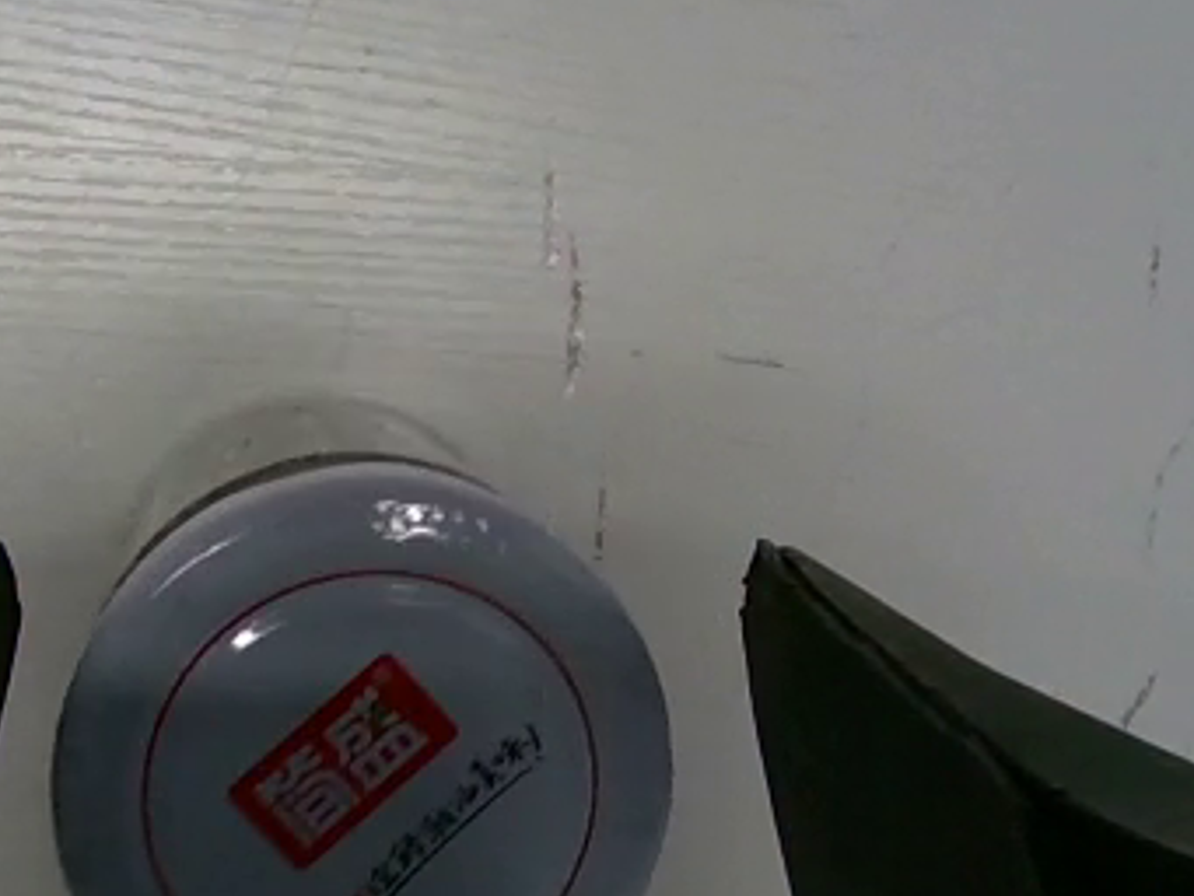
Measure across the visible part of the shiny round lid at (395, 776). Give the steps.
True size ≈ 5.9 cm
Edges: (73, 696), (657, 842)
Size in pixels = √((657 − 73)² + (842 − 696)²) = 602 px
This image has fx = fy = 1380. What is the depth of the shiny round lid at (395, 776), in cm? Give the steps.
Distance from the camera = focal length × true size ÷ size in pixels = 1380 × 5.9 ÷ 602 = 13.5 cm
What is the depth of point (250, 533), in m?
0.134
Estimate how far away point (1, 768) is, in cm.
22.3
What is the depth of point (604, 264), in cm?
22.9
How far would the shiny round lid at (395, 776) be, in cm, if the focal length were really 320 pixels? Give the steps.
Distance from the camera = focal length × true size ÷ size in pixels = 320 × 5.9 ÷ 602 = 3.1 cm
